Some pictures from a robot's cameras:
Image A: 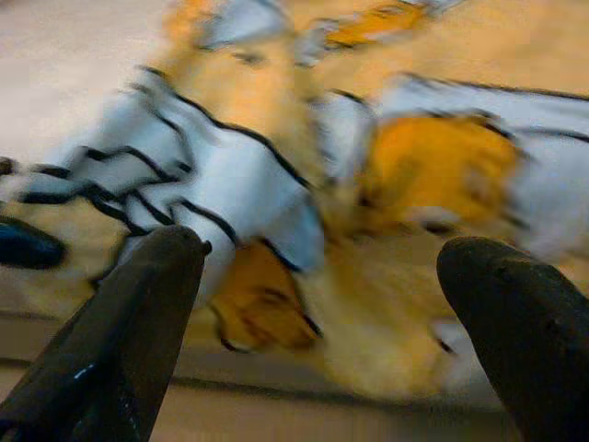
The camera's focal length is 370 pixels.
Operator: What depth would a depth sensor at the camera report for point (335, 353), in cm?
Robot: about 36.7 cm
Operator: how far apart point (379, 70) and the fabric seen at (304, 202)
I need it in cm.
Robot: about 16.3 cm
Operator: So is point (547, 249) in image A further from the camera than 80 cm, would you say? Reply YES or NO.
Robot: NO
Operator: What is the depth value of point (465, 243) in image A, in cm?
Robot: about 9.3 cm
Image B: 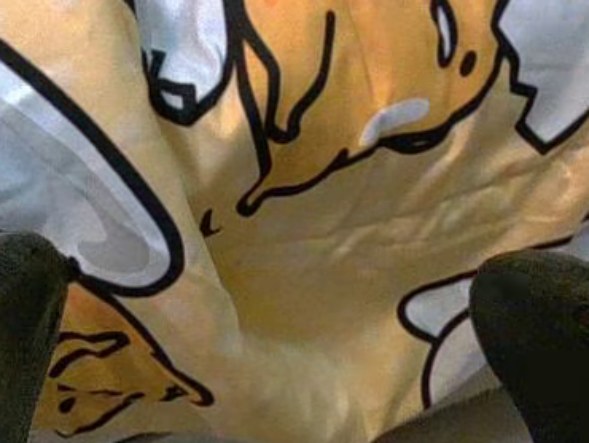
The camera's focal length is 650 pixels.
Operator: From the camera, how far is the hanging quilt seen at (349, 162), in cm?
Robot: about 27.9 cm
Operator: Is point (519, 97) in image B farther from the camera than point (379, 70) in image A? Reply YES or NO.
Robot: NO
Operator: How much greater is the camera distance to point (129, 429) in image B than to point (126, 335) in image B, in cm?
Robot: about 7.8 cm
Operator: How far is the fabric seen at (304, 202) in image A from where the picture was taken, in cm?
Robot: about 30.8 cm
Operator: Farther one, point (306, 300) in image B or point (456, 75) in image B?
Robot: point (306, 300) in image B
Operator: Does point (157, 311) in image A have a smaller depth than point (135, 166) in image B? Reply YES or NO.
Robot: YES
